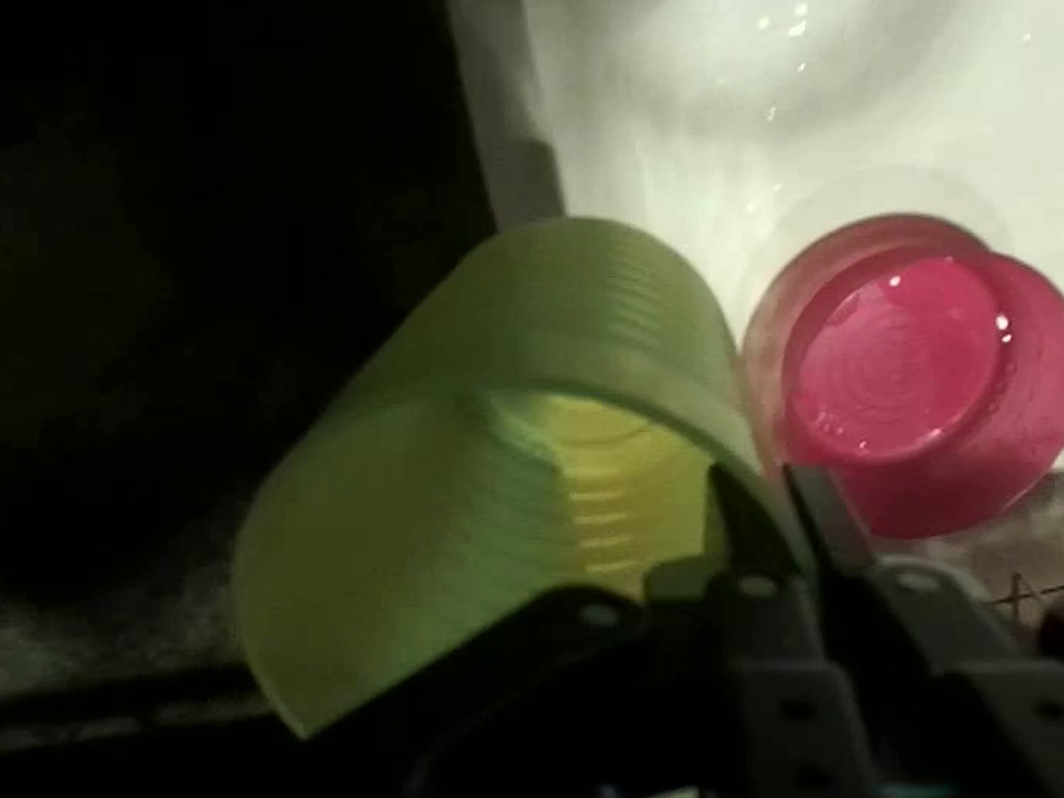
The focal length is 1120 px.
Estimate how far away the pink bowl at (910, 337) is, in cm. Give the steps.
Actual size ≈ 13.3 cm
Edges: (788, 266), (1044, 476)
Size in the image = sqrt((1044 - 788)^2 + (476 - 266)^2) = 331 px
Depth = focal length * actual size / size in the image = 1120 * 13.3 / 331 = 45.0 cm
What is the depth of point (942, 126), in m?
0.432
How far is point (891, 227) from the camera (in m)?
0.442
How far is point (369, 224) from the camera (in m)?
0.210
